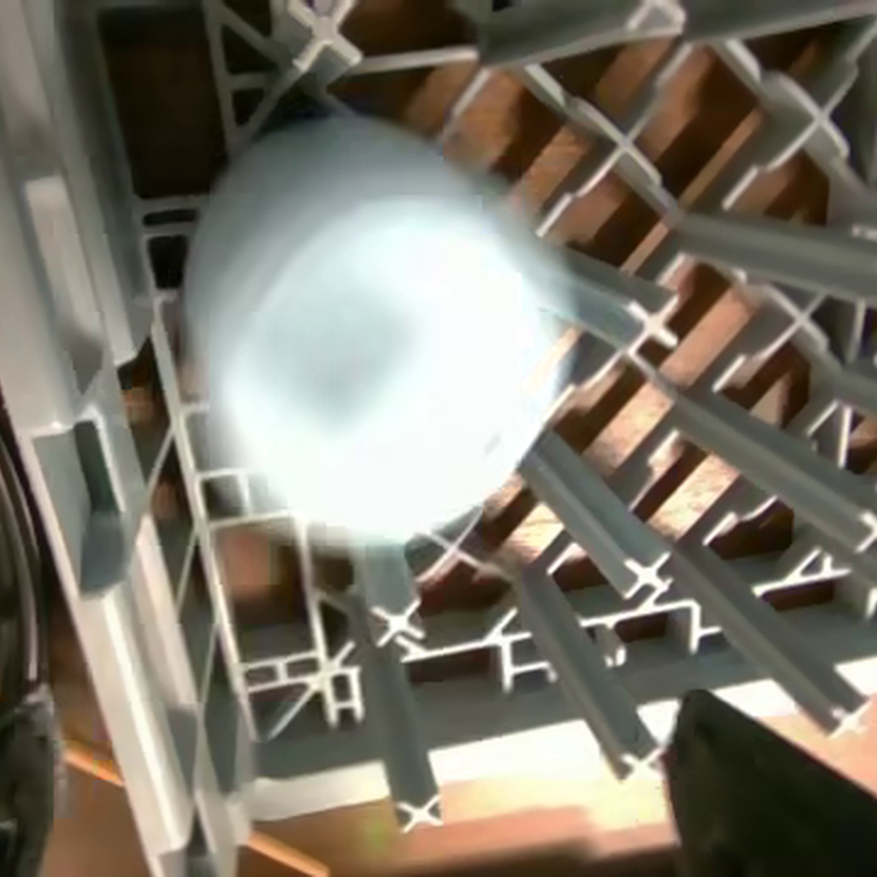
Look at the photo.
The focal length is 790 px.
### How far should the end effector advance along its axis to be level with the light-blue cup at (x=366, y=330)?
~4.3 cm

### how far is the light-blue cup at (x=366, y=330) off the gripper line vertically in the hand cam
Up: 3.6 cm

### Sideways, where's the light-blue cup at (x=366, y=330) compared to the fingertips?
Right: 0.1 cm

